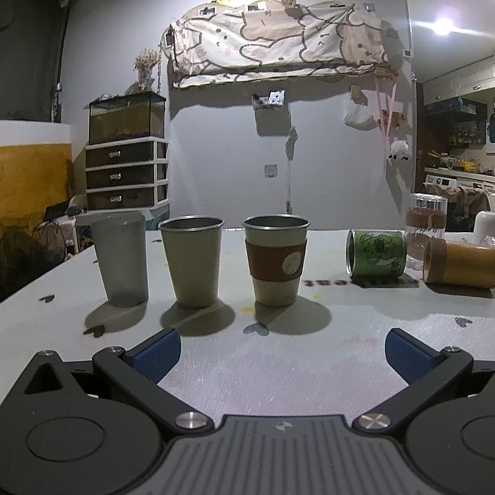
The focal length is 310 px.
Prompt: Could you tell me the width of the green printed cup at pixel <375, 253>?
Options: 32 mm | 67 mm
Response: 67 mm

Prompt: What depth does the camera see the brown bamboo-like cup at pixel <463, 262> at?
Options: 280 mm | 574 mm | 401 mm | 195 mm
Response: 401 mm

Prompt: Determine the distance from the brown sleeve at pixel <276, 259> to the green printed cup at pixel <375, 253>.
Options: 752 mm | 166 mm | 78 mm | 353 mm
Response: 166 mm

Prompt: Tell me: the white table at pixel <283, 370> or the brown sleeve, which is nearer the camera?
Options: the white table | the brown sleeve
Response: the white table

